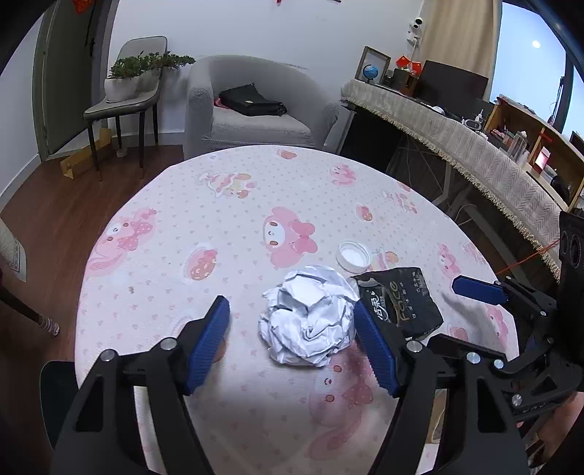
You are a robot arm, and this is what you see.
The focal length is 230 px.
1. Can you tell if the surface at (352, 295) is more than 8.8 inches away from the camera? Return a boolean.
False
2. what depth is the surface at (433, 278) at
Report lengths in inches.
7.8 inches.
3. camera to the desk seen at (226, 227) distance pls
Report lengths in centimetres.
18.1 centimetres.
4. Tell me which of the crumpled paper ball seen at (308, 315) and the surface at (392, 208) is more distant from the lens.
The surface at (392, 208).
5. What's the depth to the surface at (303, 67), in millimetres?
1182 millimetres.
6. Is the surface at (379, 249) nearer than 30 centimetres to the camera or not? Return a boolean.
True
